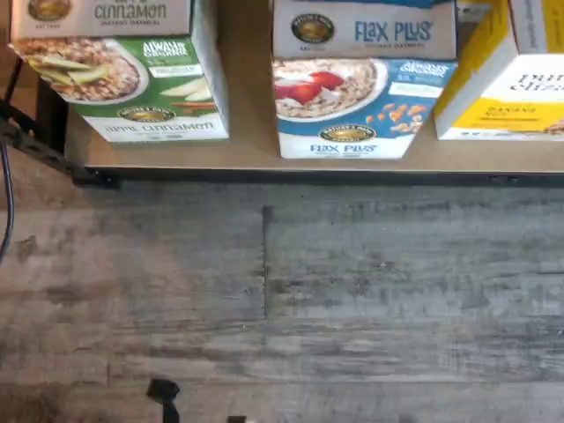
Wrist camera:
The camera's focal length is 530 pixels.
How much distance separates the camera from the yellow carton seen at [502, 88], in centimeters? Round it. Approximately 41 cm.
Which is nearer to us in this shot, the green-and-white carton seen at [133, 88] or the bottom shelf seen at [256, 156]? The green-and-white carton is nearer.
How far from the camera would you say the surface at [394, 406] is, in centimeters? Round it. Looks like 59 cm.
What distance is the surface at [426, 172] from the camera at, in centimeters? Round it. The surface at [426, 172] sits about 56 cm away.
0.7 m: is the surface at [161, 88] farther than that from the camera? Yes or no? no
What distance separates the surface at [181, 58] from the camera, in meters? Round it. About 0.38 m.
